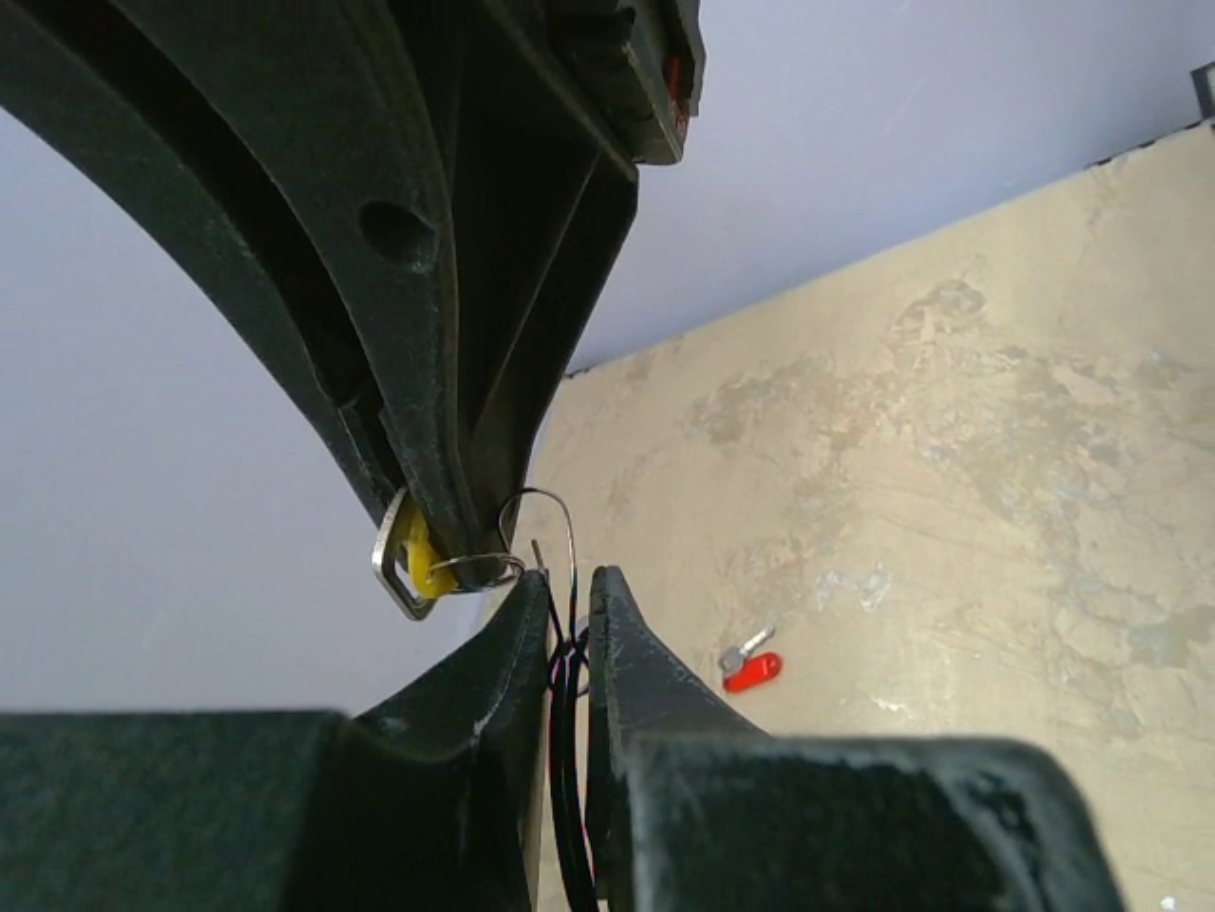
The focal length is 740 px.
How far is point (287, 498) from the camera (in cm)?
72.9
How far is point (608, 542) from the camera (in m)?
0.743
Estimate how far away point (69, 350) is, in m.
0.620
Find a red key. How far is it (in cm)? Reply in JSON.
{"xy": [766, 665], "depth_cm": 53.8}
